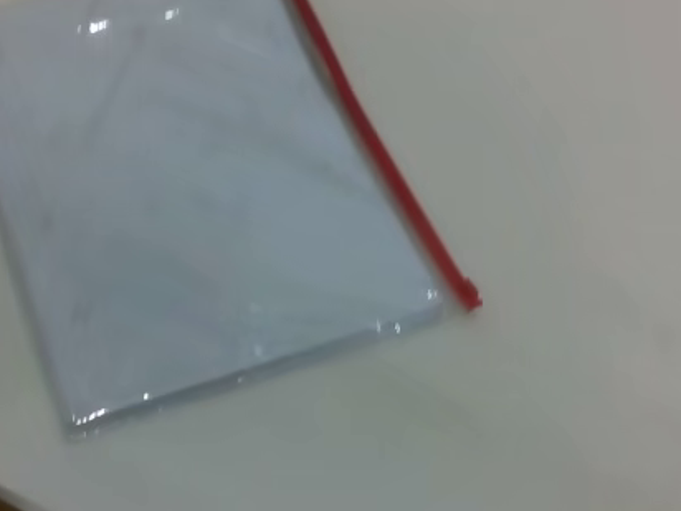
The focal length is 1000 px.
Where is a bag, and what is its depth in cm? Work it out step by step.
Position in the image: (189, 181)
Opposite edges: (1, 231), (364, 112)
Size in pixels = sqrt((364 - 1)^2 + (231 - 112)^2) = 382 px
Actual size: about 23.3 cm
Depth = focal length * actual size / size in pixels = 1000 * 23.3 / 382 = 61.0 cm
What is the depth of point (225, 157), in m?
0.607
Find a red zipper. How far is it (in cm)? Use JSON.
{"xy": [371, 148], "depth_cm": 61.6}
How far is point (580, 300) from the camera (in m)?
0.568
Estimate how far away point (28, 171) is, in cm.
59.5
